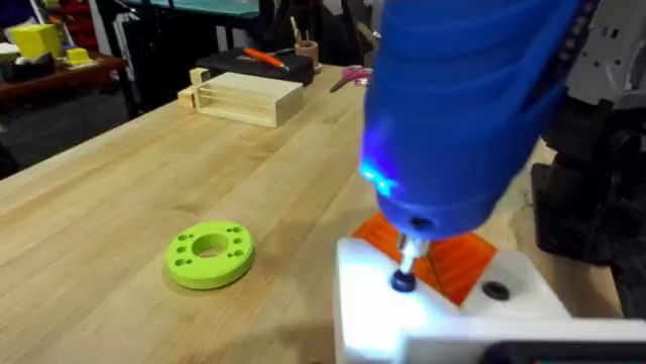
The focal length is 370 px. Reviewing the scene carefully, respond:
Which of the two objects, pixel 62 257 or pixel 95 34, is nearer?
pixel 62 257

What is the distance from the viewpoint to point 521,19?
0.087 metres

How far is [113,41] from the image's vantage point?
242.3 centimetres

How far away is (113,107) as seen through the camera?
3140 millimetres

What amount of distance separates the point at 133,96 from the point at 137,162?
2.224 metres

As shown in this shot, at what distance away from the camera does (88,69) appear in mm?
1353

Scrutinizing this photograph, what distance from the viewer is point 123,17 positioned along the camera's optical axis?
7.689 ft

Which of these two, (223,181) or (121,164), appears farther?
(121,164)

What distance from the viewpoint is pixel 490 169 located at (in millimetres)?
109

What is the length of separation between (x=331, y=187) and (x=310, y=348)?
24.6cm

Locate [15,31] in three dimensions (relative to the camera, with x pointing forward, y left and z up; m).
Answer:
(1.306, 1.083, 0.546)

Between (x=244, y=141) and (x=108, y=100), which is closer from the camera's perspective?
(x=244, y=141)

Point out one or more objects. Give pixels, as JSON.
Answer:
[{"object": "holder", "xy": [434, 307]}]

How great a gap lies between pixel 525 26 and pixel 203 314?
0.334 m

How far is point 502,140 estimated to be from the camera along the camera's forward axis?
0.336 feet

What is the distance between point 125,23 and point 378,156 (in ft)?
8.472

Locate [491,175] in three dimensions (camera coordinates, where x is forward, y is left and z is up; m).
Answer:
(0.111, -0.051, 0.003)

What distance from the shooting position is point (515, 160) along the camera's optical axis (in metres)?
0.111
